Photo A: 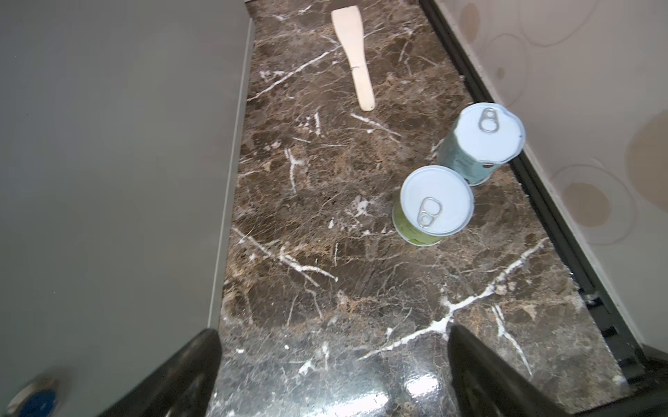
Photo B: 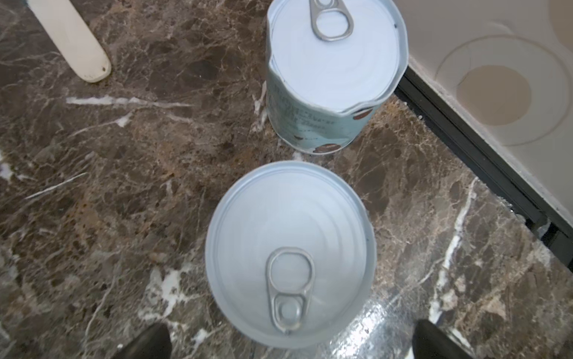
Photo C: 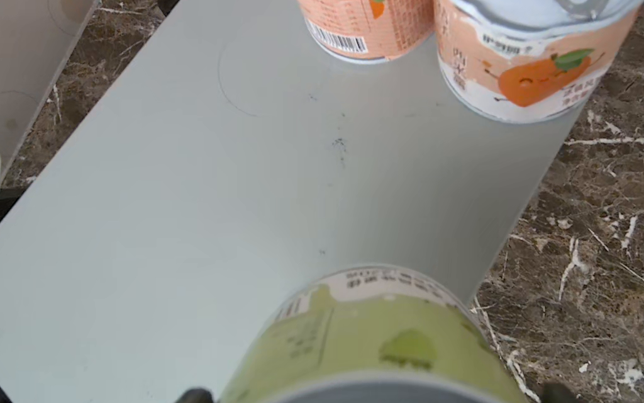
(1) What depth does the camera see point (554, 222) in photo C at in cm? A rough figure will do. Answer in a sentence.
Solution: Judging by eye, point (554, 222) in photo C is 48 cm from the camera.
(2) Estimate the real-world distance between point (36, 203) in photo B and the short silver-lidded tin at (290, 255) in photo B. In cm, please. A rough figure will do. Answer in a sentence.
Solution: Between point (36, 203) in photo B and the short silver-lidded tin at (290, 255) in photo B, the distance is 18 cm.
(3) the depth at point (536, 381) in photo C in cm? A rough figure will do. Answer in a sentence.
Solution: Point (536, 381) in photo C sits 45 cm from the camera.
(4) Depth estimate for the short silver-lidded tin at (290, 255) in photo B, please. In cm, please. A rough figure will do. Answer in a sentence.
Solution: The photo places the short silver-lidded tin at (290, 255) in photo B at a depth of 11 cm.
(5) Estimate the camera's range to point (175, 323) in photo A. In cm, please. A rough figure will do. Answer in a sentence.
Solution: The camera sees point (175, 323) in photo A at a depth of 23 cm.
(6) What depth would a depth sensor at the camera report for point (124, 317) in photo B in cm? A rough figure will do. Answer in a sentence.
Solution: Along the camera's viewing axis, point (124, 317) in photo B is 15 cm out.
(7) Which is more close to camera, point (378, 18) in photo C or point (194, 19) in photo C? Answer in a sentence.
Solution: Of point (378, 18) in photo C and point (194, 19) in photo C, the one in front from the camera's view is point (378, 18) in photo C.
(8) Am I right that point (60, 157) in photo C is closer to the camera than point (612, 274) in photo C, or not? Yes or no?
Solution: Yes
